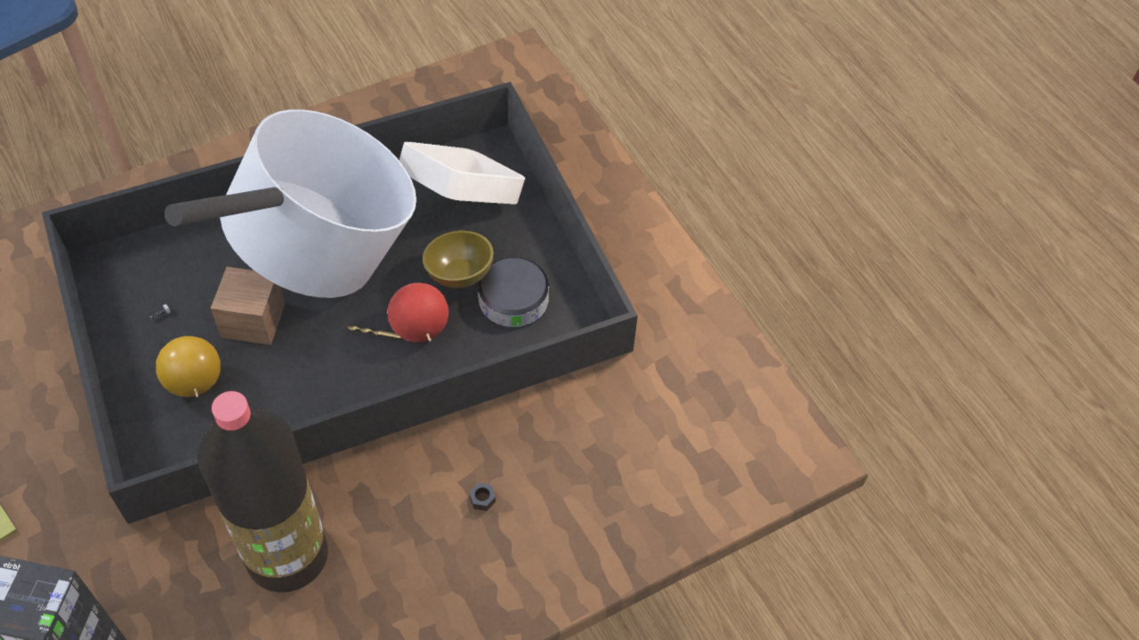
need width of the cube at (247,307)
Measure in m.
0.08
What's the straight distance from the cube at (247,307) over to the tray at (461,181), in m?
0.29
